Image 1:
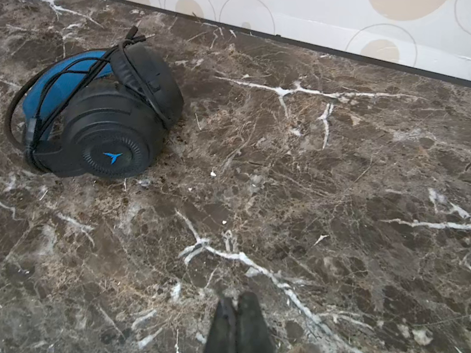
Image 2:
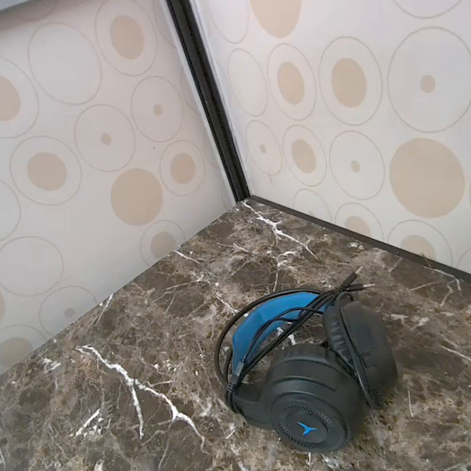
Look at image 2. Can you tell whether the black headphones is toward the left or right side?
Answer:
Right.
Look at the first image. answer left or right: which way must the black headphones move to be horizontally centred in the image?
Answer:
Right.
